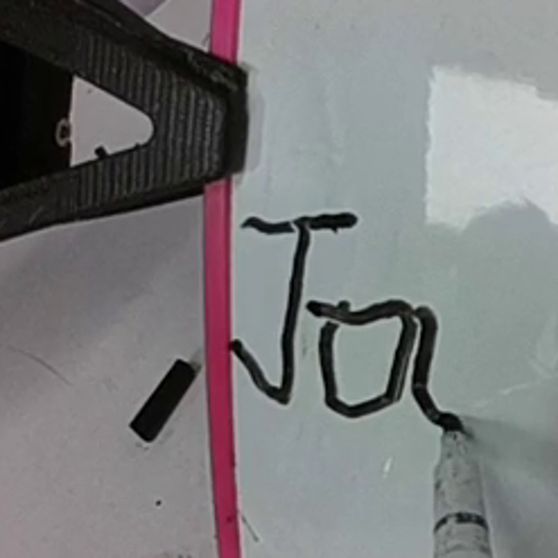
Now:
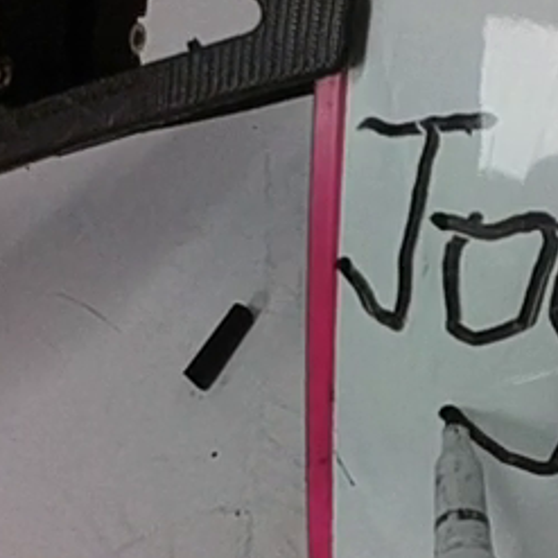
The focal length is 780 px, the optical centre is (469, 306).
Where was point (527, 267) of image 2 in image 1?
[390, 349]
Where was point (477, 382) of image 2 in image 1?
[355, 450]
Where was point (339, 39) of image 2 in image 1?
[219, 151]
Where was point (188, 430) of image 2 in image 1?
[134, 479]
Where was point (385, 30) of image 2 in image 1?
[262, 139]
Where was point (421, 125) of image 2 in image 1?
[294, 224]
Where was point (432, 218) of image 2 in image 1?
[308, 305]
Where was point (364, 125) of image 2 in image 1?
[247, 223]
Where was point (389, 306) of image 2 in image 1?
[276, 382]
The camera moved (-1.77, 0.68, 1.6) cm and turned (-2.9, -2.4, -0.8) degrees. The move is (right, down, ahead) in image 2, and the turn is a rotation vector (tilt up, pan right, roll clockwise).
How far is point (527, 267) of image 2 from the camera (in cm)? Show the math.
Match in image 1: (390, 349)
Lens distortion: small
Corrected for the turn = (390, 349) rotated by (2.9, 2.4, 0.8) degrees = (423, 309)
Shift in x = 423 - 527 = -104 px
Pixels from centre = 423 - 469 = -46 px
Depth = (focal length * move right - pixels from centre * move ahead) / shift = (780 * (-1.77) - (-46) * 1.6) / (-104) = (-1380.6 - (-73.6)) / (-104) = -1307 / (-104) = 12.6 cm
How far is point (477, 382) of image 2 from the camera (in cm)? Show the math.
Match in image 1: (355, 450)
Lens distortion: small
Corrected for the turn = (355, 450) rotated by (2.9, 2.4, 0.8) degrees = (387, 408)
Shift in x = 387 - 477 = -90 px
Pixels from centre = 387 - 469 = -82 px
Depth = (focal length * move right - pixels from centre * move ahead) / shift = (780 * (-1.77) - (-82) * 1.6) / (-90) = (-1380.6 - (-131.2)) / (-90) = -1249.4 / (-90) = 13.9 cm
